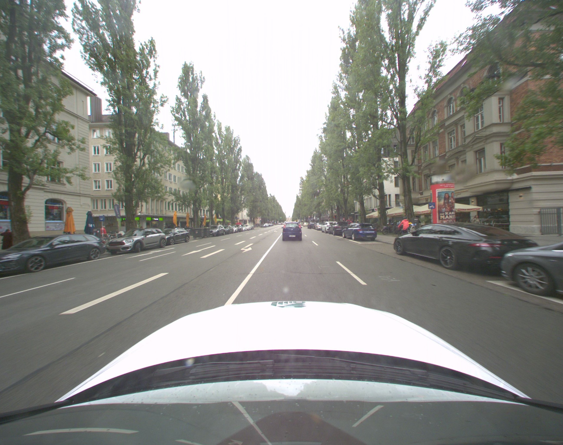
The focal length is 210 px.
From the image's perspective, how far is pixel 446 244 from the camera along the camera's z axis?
6.86 meters

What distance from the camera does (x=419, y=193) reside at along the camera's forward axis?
92.8ft

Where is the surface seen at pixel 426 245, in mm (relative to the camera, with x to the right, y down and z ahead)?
(5170, 875, 7729)

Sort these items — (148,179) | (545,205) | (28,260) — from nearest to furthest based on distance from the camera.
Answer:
1. (28,260)
2. (545,205)
3. (148,179)

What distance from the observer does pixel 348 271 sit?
631cm

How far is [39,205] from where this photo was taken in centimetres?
1865

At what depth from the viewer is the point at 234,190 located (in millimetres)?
56579

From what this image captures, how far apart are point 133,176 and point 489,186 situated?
31.9 meters

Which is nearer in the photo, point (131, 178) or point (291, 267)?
point (291, 267)

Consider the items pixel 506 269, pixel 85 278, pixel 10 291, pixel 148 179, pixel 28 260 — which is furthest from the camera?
pixel 148 179

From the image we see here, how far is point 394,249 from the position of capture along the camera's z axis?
32.7 feet

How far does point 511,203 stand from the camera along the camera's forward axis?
1661 centimetres

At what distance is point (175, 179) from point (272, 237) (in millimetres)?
32655

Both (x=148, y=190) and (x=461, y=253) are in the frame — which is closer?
(x=461, y=253)

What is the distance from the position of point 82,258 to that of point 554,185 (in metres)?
30.0

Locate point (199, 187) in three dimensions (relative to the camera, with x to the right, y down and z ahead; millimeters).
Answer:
(-14592, -5609, 35696)

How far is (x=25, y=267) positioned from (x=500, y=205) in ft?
107

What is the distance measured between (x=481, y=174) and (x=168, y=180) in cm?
4579

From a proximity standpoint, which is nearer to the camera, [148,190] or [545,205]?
[545,205]

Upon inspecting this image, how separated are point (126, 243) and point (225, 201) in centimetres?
3810

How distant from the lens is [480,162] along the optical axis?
18.3 metres

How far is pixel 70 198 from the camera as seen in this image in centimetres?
2271

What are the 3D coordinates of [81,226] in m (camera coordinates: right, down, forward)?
(-22.99, 0.55, 23.78)
